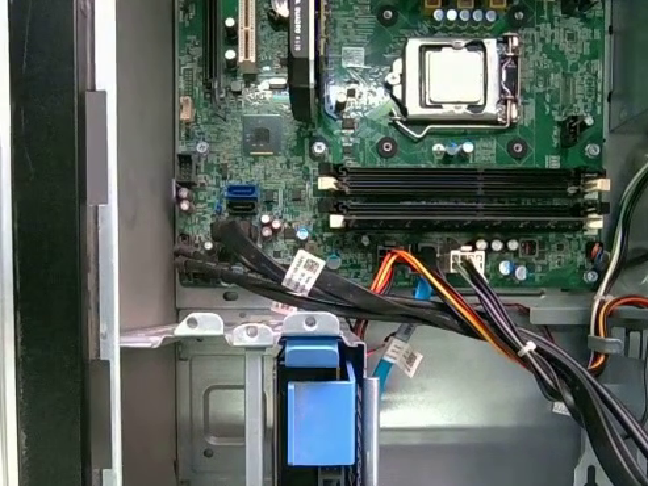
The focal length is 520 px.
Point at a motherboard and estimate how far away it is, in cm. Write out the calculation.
Pixel: (358, 128)
Endpoints: (178, 145), (601, 145)
Size in the image = 601 − 178 = 423 px
Real size ≈ 24.3 cm
Depth = focal length × real size ÷ size in the image = 520 × 24.3 ÷ 423 = 29.9 cm
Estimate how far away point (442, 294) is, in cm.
25.2
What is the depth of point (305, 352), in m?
0.157
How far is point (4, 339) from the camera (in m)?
0.317
